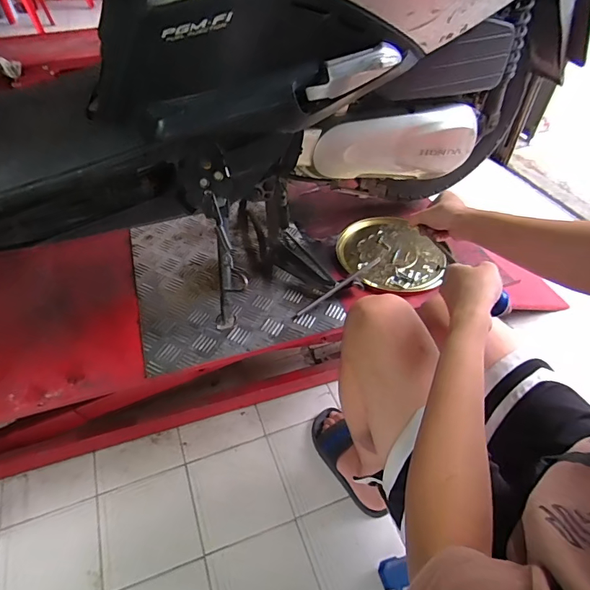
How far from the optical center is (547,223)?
0.524m

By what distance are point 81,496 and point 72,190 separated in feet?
2.243

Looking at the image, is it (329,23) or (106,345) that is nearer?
(329,23)

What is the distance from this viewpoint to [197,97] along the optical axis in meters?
0.563

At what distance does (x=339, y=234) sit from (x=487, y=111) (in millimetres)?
393

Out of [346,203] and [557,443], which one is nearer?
[557,443]

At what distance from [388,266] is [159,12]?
62.5cm

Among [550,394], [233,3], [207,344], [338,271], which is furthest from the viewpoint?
[338,271]

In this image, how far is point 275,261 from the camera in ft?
2.884

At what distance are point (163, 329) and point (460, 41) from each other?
0.692 m

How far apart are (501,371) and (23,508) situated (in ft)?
3.277

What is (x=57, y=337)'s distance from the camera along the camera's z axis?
0.792 metres

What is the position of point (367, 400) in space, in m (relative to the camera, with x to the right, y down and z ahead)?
(0.099, 0.146, 0.555)

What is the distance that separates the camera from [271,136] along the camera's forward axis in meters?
0.600

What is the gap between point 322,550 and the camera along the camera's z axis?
81.7 centimetres

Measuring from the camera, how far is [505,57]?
0.703m

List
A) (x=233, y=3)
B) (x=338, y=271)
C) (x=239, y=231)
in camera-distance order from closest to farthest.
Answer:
(x=233, y=3) < (x=338, y=271) < (x=239, y=231)

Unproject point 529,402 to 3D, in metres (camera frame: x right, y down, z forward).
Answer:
(0.334, 0.154, 0.581)

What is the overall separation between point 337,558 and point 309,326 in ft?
1.567

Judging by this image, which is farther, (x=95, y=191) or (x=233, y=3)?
(x=95, y=191)

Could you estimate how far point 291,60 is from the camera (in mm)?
564

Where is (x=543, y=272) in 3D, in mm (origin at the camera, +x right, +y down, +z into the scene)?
(316, -28, 526)

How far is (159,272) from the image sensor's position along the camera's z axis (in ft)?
2.979
